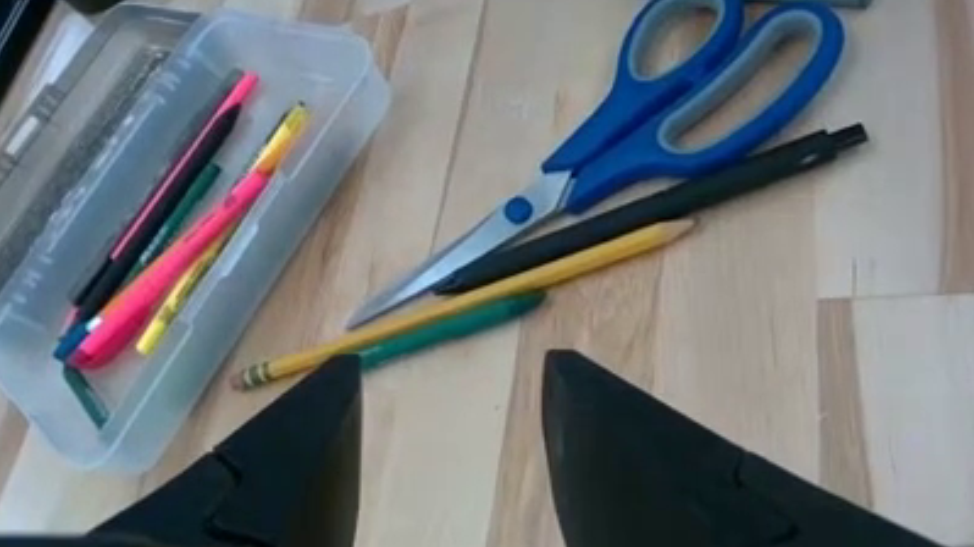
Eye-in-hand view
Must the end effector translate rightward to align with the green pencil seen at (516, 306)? yep
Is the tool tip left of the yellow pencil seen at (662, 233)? yep
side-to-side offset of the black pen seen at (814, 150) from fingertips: Roughly 4.6 in right for the black pen seen at (814, 150).
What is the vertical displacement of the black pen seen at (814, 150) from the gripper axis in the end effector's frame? Shift 0.2 in up to line up.
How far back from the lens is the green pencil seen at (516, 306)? It's 10.6 in away.
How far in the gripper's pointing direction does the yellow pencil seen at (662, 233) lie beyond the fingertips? That'd be 5.6 in.
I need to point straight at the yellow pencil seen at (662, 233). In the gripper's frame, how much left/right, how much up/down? The alignment correction needed for the yellow pencil seen at (662, 233) in the end effector's frame is 3.1 in right and 0.9 in down.
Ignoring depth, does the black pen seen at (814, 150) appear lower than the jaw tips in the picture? Nope.
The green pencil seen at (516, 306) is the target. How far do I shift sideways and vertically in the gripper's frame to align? To line the gripper up with the green pencil seen at (516, 306) in its own frame, it should move 1.3 in right and 2.1 in down.
